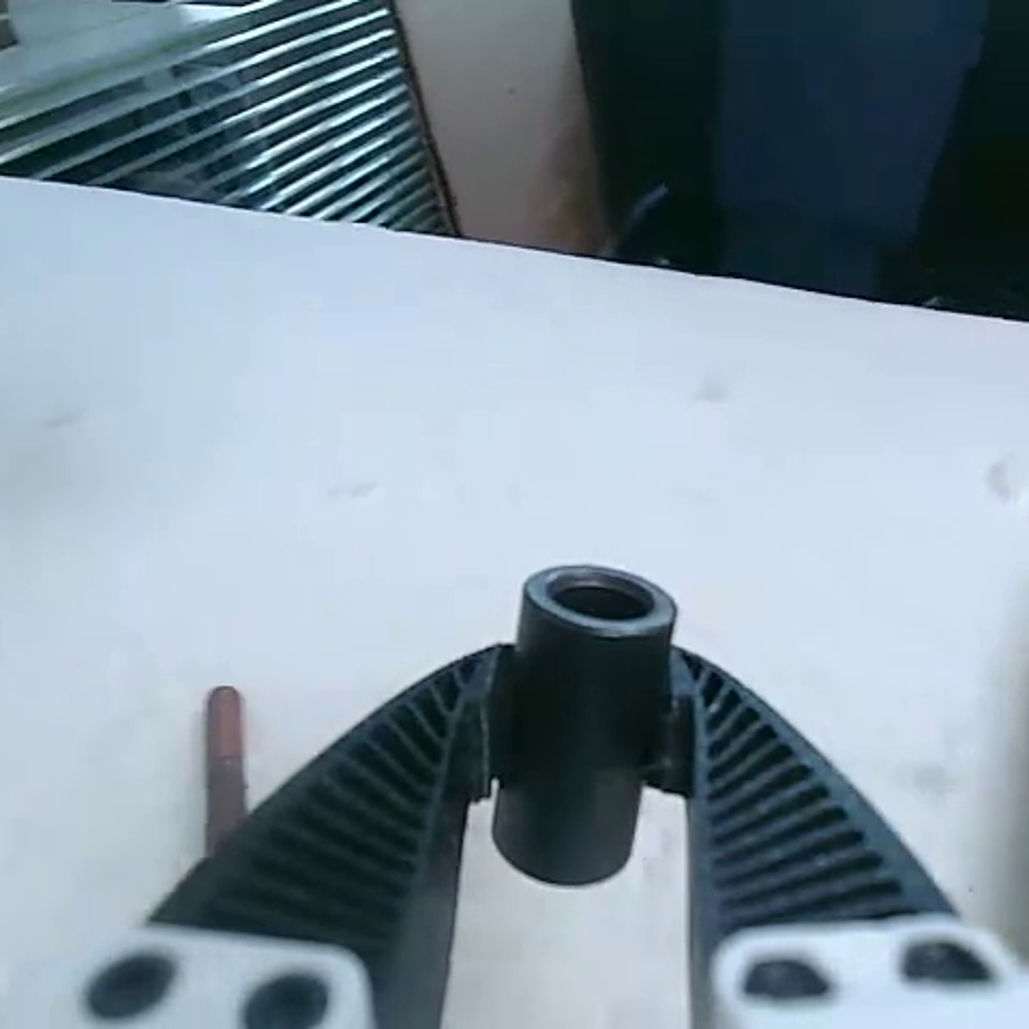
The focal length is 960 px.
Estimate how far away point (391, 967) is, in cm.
8.1
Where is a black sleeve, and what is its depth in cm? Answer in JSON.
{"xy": [592, 646], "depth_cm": 12.2}
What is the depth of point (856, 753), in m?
0.26
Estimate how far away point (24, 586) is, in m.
0.33
